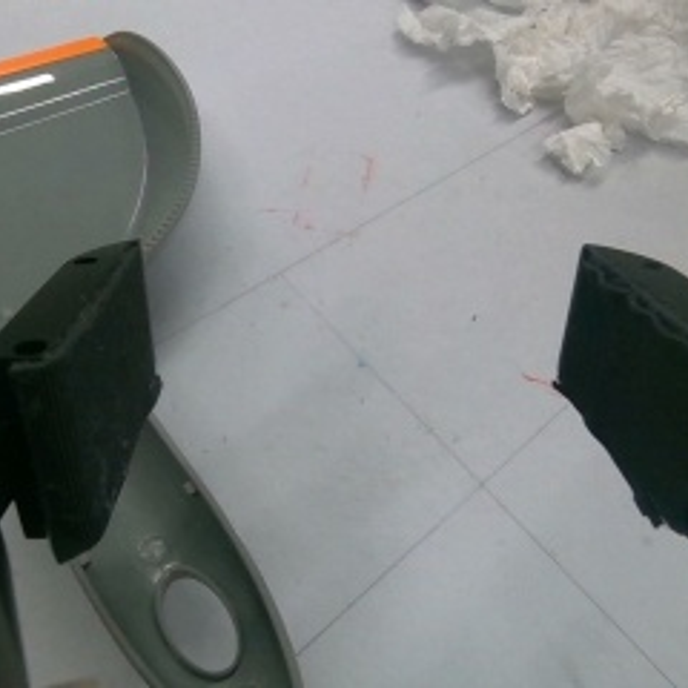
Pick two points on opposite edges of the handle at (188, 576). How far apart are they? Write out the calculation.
True span ≈ 3.0 cm
Edge pixels: (110, 627), (238, 545)
Span in the image = √((238 - 110)² + (627 - 545)²) = 152 px
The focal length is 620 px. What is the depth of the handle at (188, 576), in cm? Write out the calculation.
Distance = focal length · true span / span in the image = 620 · 3.0 / 152 = 12.2 cm
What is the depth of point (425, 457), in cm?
18.0
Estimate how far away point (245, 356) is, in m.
0.19
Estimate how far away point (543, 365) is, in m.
0.20
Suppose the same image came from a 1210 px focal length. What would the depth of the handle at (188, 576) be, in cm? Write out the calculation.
Distance = focal length · true span / span in the image = 1210 · 3.0 / 152 = 23.9 cm
